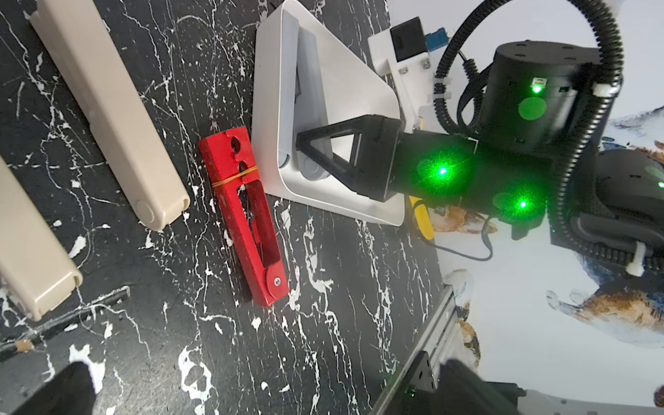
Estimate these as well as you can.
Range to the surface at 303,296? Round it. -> Around 15 inches.
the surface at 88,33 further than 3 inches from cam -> Yes.
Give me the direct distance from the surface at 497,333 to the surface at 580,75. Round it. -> Around 26 inches.
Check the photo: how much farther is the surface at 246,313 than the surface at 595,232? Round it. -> Around 2 inches.
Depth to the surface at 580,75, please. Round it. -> Around 9 inches.
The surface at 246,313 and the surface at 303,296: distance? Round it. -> Around 3 inches.
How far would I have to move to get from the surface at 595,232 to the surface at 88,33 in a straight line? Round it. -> Around 13 inches.
